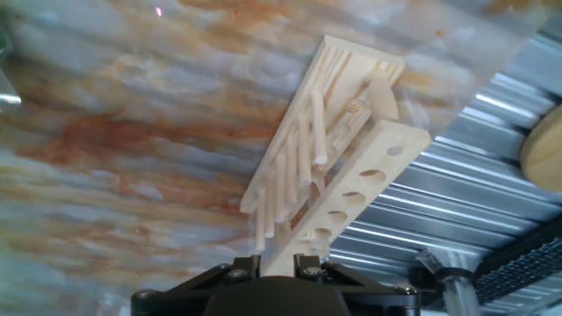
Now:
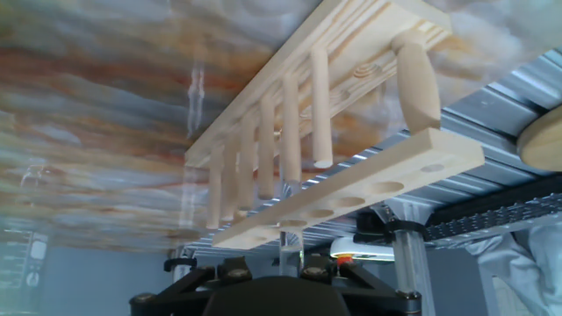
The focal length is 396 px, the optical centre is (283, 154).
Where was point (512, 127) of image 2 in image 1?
[509, 151]
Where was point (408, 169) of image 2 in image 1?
[378, 154]
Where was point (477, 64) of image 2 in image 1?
[444, 94]
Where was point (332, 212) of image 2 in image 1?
[346, 215]
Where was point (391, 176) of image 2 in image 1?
[369, 164]
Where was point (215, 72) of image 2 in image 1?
[253, 124]
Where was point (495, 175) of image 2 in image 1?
[524, 209]
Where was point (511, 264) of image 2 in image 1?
out of view
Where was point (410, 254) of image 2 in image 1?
[461, 302]
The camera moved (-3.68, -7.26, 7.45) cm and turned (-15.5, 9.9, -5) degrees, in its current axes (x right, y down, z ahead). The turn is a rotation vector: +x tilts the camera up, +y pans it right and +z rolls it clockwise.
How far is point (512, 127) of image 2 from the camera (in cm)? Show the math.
Match in image 1: (509, 151)
Lens distortion: small
Without the rotation = (509, 151) rotated by (15.5, -9.9, 5) degrees = (435, 62)
Shift in x = 435 − 512 = -77 px
Pixels from centre = 435 − 283 = 152 px
Depth = (focal length × move right − pixels from centre × move ahead) / shift = (396 × (-3.68) − 152 × 7.45) / (-77) = (-1457.28 − 1132.4) / (-77) = -2589.68 / (-77) = 33.6 cm
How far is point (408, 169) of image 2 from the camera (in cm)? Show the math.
Match in image 1: (378, 154)
Lens distortion: small
Without the rotation = (378, 154) rotated by (15.5, -9.9, 5) degrees = (314, 51)
Shift in y = 51 − 169 = -118 px
Pixels from centre = 51 − 154 = -103 px
Depth = (focal length × move down − pixels from centre × move ahead) / shift = (396 × (-7.26) − (-103) × 7.45) / (-118) = (-2874.96 − (-767.35)) / (-118) = -2107.61 / (-118) = 17.9 cm
